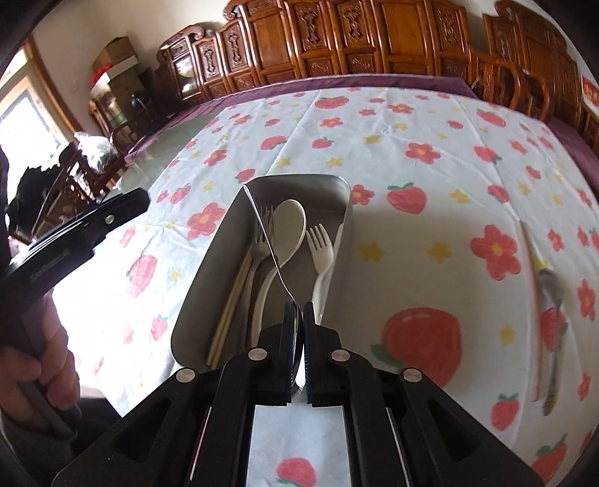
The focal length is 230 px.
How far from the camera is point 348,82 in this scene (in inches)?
31.32

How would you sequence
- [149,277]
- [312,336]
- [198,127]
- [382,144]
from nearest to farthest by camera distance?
[312,336] < [149,277] < [382,144] < [198,127]

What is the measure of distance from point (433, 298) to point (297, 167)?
257 mm

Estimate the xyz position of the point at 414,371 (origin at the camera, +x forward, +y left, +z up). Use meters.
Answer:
(0.066, -0.041, -0.042)

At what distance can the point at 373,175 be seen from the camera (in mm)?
281

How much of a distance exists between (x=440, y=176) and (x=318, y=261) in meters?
0.205

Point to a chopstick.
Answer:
(530, 255)

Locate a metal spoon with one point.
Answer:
[552, 296]

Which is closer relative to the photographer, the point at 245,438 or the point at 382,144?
the point at 245,438

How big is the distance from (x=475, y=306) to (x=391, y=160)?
8.80 inches

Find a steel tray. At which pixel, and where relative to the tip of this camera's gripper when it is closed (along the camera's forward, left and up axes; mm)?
[339, 187], offset (91, -40, 101)

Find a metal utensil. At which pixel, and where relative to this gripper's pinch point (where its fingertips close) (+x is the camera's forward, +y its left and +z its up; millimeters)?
(268, 240), offset (112, 33, 50)

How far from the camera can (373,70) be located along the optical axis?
84.2cm

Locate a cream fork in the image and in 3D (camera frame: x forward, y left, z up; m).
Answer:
[320,244], at (0.229, -0.022, 0.009)

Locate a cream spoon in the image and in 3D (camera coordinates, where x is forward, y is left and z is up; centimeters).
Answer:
(294,221), at (23.7, 0.4, 3.2)

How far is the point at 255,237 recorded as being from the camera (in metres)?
0.266

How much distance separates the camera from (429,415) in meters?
0.047

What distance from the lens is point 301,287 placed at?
0.222 m

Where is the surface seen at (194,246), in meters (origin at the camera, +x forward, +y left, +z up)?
(0.297, 0.143, 0.009)

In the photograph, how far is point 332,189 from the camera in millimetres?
227

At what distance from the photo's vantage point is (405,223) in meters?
0.231

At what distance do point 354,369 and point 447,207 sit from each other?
0.239m

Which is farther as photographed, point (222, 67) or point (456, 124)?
point (222, 67)
